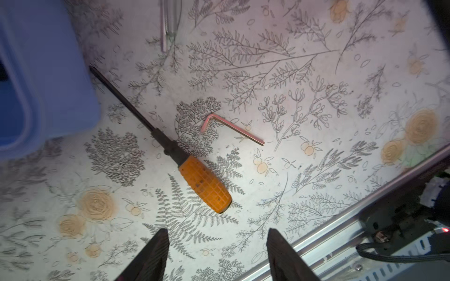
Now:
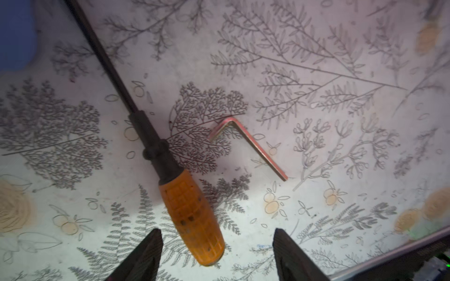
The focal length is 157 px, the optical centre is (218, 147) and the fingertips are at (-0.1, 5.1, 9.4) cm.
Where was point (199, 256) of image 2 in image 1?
[214, 205]
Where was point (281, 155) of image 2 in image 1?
[255, 128]
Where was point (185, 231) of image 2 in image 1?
[200, 191]
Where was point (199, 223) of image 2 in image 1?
[207, 183]
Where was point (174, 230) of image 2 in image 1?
[197, 199]
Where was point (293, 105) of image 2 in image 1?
[252, 92]
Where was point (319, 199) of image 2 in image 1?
[298, 153]
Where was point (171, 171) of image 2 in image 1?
[183, 158]
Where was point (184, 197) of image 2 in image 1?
[194, 170]
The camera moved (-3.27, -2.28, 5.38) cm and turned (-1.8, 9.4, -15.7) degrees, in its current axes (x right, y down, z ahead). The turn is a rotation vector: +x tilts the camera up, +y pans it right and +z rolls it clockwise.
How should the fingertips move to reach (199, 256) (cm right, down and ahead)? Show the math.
Same point in image 1: (214, 205)
Lens distortion: small
Without the rotation = (214, 205) rotated by (1.8, -9.4, 15.7) degrees = (173, 194)
Parallax in y = 194 - 256 = -62 px
Pixels from centre = 194 - 147 = 47 px
Depth = (focal length * move down - pixels from centre * move ahead) / parallax = (157 * (-2.28) - 47 * 5.38) / (-62) = (-357.96 - 252.86) / (-62) = -610.82 / (-62) = 9.9 cm
Right of the camera ≈ -1.2 cm
Down from the camera ≈ 6.4 cm
Offset = (right, down, depth) - fingertips = (-1.2, 6.4, 9.9) - (-0.1, 5.1, 9.4) = (-1.1, 1.3, 0.5) cm
Would closing now pinch that exact spot? maybe
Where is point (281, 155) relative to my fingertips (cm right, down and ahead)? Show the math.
Same point in image 1: (255, 128)
Lens distortion: small
Without the rotation = (255, 128) rotated by (1.8, -9.4, 15.7) degrees = (233, 131)
Parallax in x = 233 - 281 = -48 px
Pixels from centre = 233 - 218 = 15 px
Depth = (focal length * move right - pixels from centre * move ahead) / parallax = (157 * (-3.27) - 15 * 5.38) / (-48) = (-513.39 - 80.7) / (-48) = -594.09 / (-48) = 12.4 cm
Right of the camera = (x - centre x) * depth / focal length = (281 - 218) * 12.4 / 157 = 5.0 cm
Down from the camera = (y - centre y) * depth / focal length = (155 - 147) * 12.4 / 157 = 0.6 cm
Offset = (right, down, depth) - fingertips = (5.0, 0.6, 12.4) - (-0.1, 5.1, 9.4) = (5.1, -4.5, 3.0) cm
Would closing now pinch that exact spot? no
